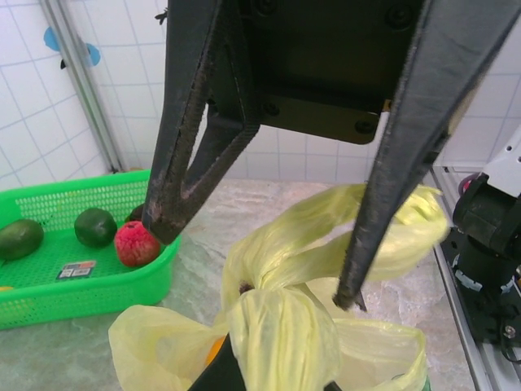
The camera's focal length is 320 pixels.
Input: How far across, left or right, is the bag seen at (272, 311) from the jaws?
Output: Roughly 2 mm right for the bag seen at (272, 311).
Input: How much space is there between your fingertips and the green basket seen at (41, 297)?
Output: approx 376 mm
Input: Say whether the red fruit is left of the gripper.
Output: yes
Input: Along the approach direction, how far is the red fruit past the fingertips?
Output: About 317 mm, forward only.
